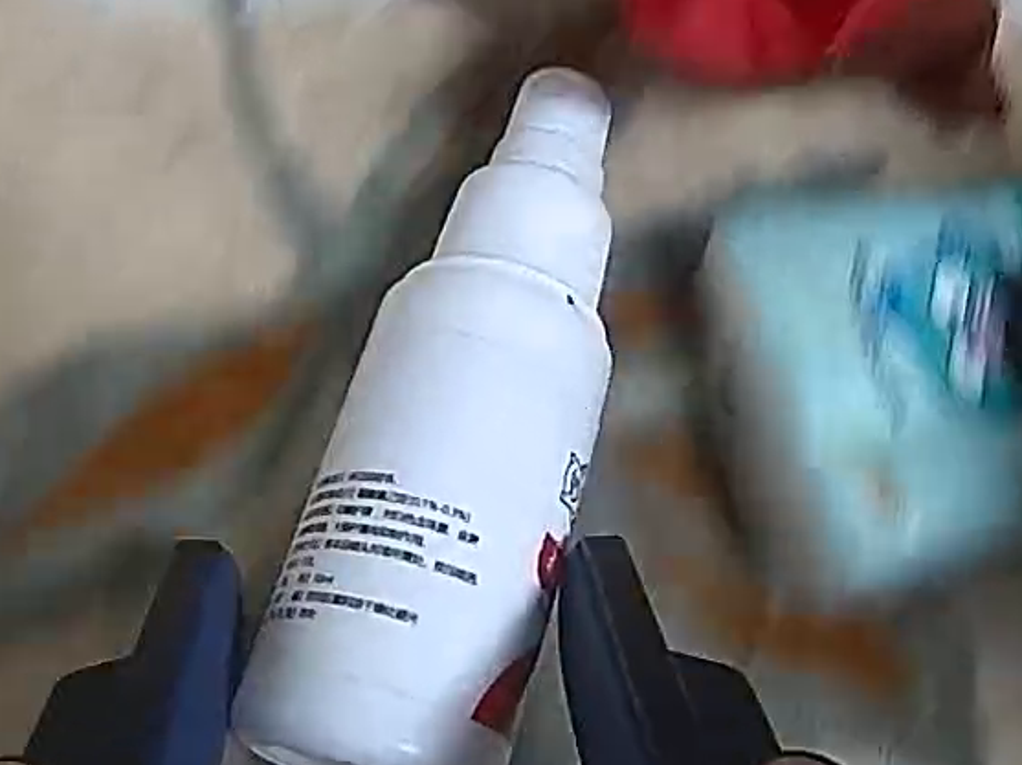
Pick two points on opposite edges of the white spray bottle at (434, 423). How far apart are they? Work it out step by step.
Physical size ≈ 2.8 cm
Edges: (345, 395), (586, 473)
Apparent size = sqrt((586 - 345)^2 + (473 - 395)^2) = 253 px
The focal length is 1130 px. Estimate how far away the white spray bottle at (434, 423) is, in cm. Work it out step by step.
Depth = focal length * physical size / apparent size = 1130 * 2.8 / 253 = 12.5 cm
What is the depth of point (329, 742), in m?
0.099
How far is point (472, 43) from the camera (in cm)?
17.4
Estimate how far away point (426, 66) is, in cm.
17.0
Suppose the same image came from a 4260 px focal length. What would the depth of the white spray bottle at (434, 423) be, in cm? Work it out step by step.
Depth = focal length * physical size / apparent size = 4260 * 2.8 / 253 = 47.1 cm
